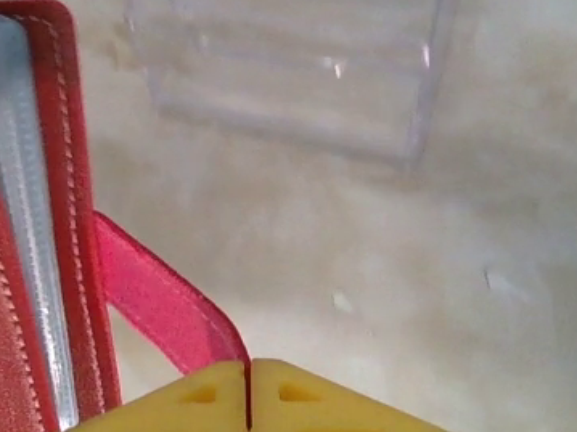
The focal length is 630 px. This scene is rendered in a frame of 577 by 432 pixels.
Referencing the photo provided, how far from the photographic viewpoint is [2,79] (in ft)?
0.32

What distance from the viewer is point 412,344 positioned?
0.22 metres

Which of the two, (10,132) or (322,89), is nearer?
(10,132)

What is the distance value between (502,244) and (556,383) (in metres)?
0.04

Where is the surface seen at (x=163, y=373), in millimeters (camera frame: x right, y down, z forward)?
(-45, 56, 231)

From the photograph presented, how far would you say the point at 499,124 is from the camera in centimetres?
22.4

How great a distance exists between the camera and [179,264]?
0.24m

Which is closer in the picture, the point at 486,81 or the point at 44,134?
the point at 44,134

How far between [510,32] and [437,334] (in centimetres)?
11.0

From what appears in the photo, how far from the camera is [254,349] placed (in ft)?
0.74

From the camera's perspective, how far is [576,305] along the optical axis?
210mm

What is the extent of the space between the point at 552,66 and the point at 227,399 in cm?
19.1

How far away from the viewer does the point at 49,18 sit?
101 millimetres

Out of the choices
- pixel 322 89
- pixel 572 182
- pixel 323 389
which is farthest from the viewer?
pixel 322 89

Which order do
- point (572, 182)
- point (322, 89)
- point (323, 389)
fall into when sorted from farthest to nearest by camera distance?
point (322, 89), point (572, 182), point (323, 389)

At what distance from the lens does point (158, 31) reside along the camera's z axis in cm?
25.5

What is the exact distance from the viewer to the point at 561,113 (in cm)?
22.1

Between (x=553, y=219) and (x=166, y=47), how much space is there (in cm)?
15.9

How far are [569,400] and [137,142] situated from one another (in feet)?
0.57

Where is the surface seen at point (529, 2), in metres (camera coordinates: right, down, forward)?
(0.087, -0.078, 0.229)

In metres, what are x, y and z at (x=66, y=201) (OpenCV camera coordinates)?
(-0.040, -0.003, 0.112)

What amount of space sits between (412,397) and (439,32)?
129 mm
